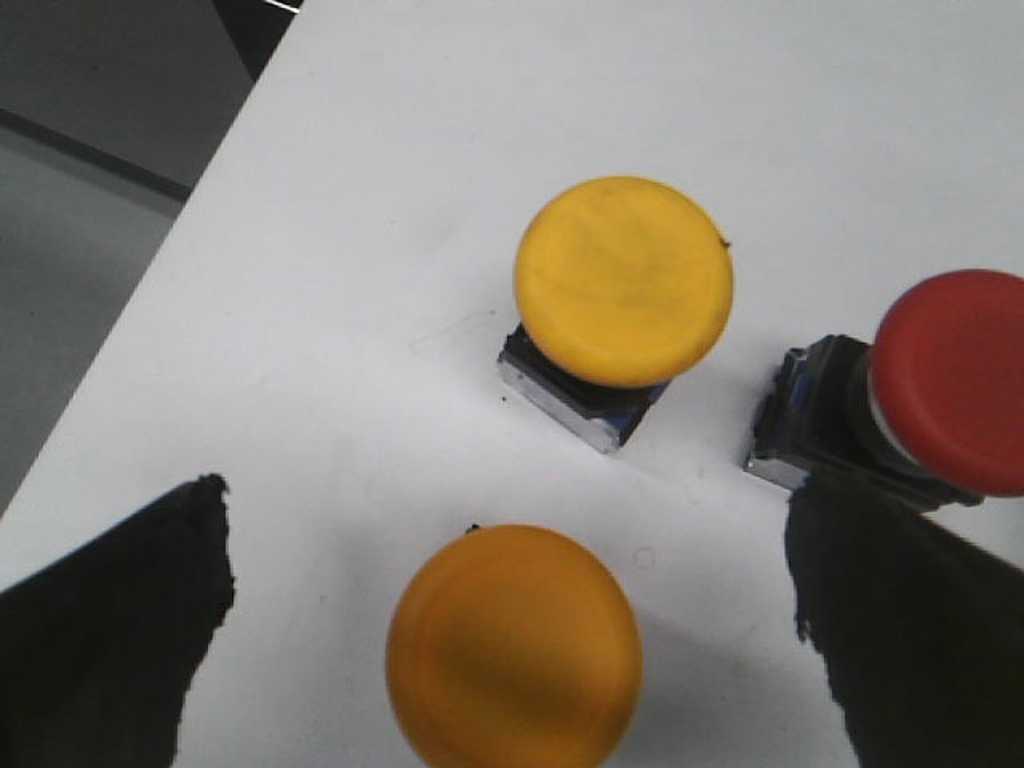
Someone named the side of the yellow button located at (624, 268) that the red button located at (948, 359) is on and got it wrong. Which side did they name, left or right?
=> Left
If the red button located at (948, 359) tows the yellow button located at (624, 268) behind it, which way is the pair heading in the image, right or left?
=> Right
